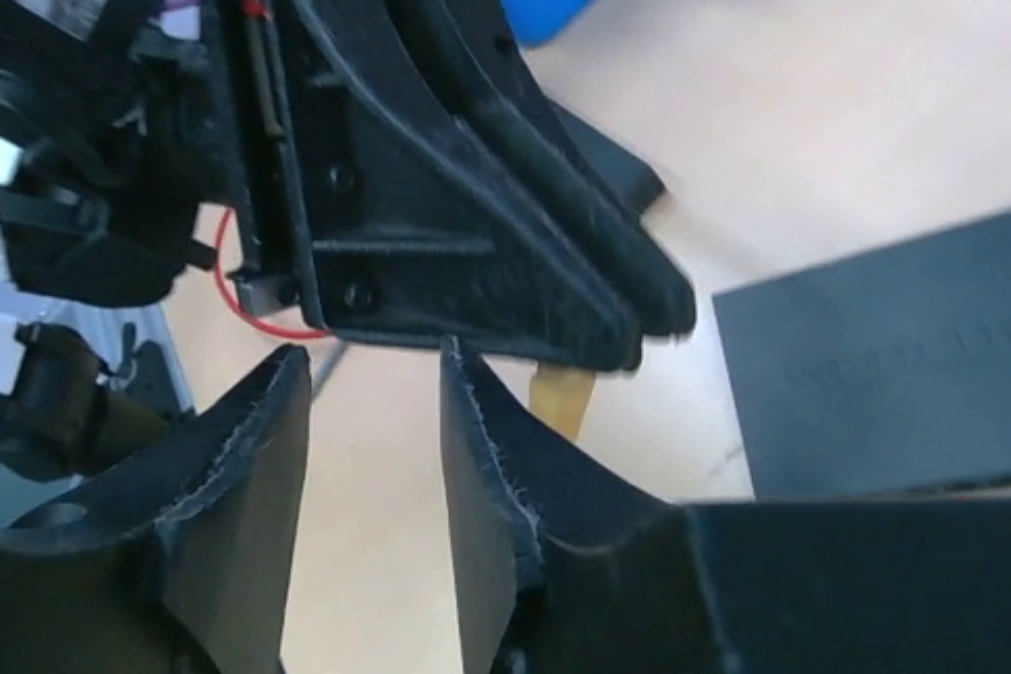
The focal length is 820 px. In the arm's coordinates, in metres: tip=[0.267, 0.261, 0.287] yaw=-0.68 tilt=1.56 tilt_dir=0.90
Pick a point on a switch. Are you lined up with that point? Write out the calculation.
Switch: pixel (899, 374)
Going straight down, the gripper lands at: (765, 646)
Offset right in the picture ≈ 0.082 m
Offset up in the picture ≈ 0.080 m
Picture right, in the arm's axes = (cos(yaw), sin(yaw)) = (cos(-0.68), sin(-0.68)) = (0.778, -0.629)
Picture up, in the arm's axes = (-sin(yaw), cos(yaw)) = (0.629, 0.778)
Move = offset right × picture right + offset up × picture up = 0.082 × (0.778, -0.629) + 0.080 × (0.629, 0.778) = (0.114, 0.011) m
New position = tip + move = (0.267, 0.261) + (0.114, 0.011) = (0.381, 0.272) m
Length of the move = √(0.114² + 0.011²) = 0.115 m
Lined up (within 0.02 m)? 0.115 ≥ 0.02, so no
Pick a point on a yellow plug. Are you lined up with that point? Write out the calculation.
Yellow plug: pixel (563, 397)
Going straight down, the gripper lands at: (765, 646)
Offset right in the picture ≈ 0.017 m, ignoring height (the point only appears left of the landing spot because of the viewpoint)
Offset up in the picture ≈ 0.010 m
Picture right, in the arm's axes = (cos(yaw), sin(yaw)) = (cos(-0.68), sin(-0.68)) = (0.778, -0.629)
Picture up, in the arm's axes = (-sin(yaw), cos(yaw)) = (0.629, 0.778)
Move = offset right × picture right + offset up × picture up = 0.017 × (0.778, -0.629) + 0.010 × (0.629, 0.778) = (0.020, -0.003) m
New position = tip + move = (0.267, 0.261) + (0.020, -0.003) = (0.287, 0.258) m
Length of the move = √(0.020² + (-0.003)²) = 0.02022 m
Lined up (within 0.02 m)? 0.02022 ≥ 0.02, so no
